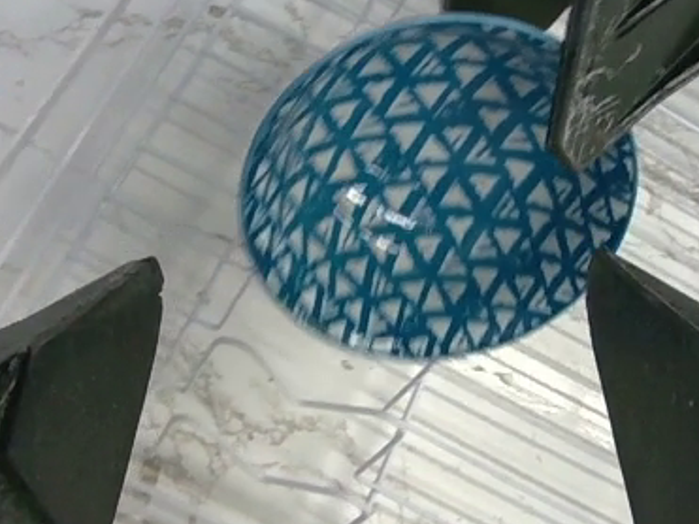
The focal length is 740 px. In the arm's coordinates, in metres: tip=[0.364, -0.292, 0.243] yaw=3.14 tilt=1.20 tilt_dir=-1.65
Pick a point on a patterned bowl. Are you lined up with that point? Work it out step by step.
Patterned bowl: pixel (417, 227)
Spot straight below the gripper: (319, 327)
Offset right in the image: about 0.030 m
Offset up in the image: about 0.032 m
Image right, in the arm's axes = (cos(yaw), sin(yaw)) = (cos(3.14), sin(3.14)) = (-1.000, 0.002)
Image up, in the arm's axes = (-sin(yaw), cos(yaw)) = (-0.002, -1.000)
Move = offset right * image right + offset up * image up = 0.030 * (-1.000, 0.002) + 0.032 * (-0.002, -1.000) = (-0.030, -0.032) m
Target = tip + move = (0.364, -0.292) + (-0.030, -0.032) = (0.334, -0.324) m
Length of the move = sqrt((-0.030)^2 + (-0.032)^2) = 0.044 m
Lined up (within 0.02 m)? 0.044 >= 0.02, so no
